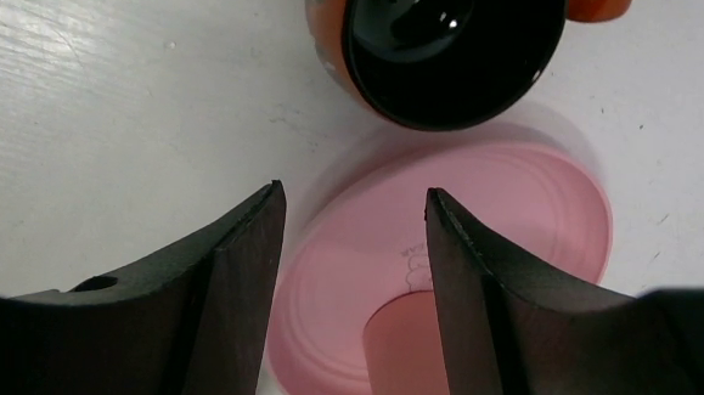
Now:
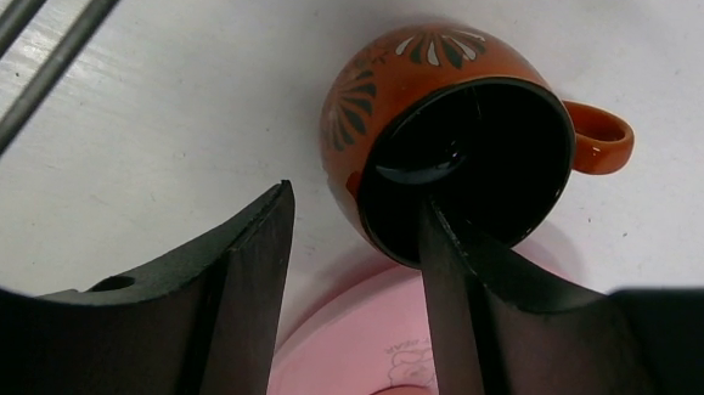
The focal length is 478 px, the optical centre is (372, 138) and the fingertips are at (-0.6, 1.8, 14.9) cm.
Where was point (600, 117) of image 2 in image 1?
out of view
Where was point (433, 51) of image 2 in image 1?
out of view
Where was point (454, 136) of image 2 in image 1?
out of view
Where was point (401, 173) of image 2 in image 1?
[395, 50]
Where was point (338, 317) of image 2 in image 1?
[345, 213]
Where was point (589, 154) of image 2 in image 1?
[586, 2]
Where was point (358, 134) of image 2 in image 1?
out of view
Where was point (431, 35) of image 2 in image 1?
out of view
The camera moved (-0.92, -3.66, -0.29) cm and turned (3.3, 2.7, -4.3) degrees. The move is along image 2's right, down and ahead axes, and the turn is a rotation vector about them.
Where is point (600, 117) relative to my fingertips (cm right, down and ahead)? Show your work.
In image 1: out of view, so can't triangulate
Depth by eye ≈ 17.8 cm
Right of the camera = (x - centre x) × depth / focal length = (600 - 372) × 17.8 / 478 = 8.5 cm
Down from the camera = (y - centre y) × depth / focal length = (117 - 138) × 17.8 / 478 = -0.8 cm
Offset = (right, down, depth) - fingertips = (8.5, -0.8, 17.8) - (-0.6, 1.8, 14.9) = (9.1, -2.6, 2.9) cm
Between the fingers? no
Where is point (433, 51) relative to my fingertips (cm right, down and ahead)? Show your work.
In image 1: out of view, so can't triangulate
Depth by eye ≈ 13.9 cm
Right of the camera = (x - centre x) × depth / focal length = (433 - 372) × 13.9 / 478 = 1.8 cm
Down from the camera = (y - centre y) × depth / focal length = (51 - 138) × 13.9 / 478 = -2.5 cm
Offset = (right, down, depth) - fingertips = (1.8, -2.5, 13.9) - (-0.6, 1.8, 14.9) = (2.4, -4.3, -1.0) cm
Between the fingers? no
